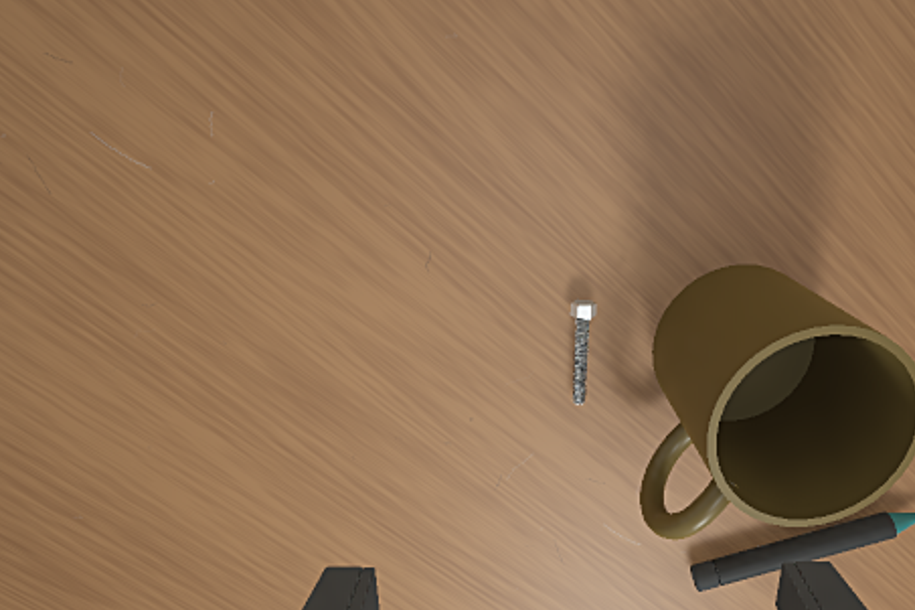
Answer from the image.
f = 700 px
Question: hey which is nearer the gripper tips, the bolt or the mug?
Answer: bolt

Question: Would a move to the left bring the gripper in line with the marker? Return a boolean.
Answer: False

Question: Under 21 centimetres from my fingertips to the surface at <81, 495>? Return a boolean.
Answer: False

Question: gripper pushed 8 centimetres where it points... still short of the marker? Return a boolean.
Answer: True

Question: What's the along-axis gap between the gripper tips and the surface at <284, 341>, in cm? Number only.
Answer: 16.4

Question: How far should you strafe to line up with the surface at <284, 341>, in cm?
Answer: left by 11.2

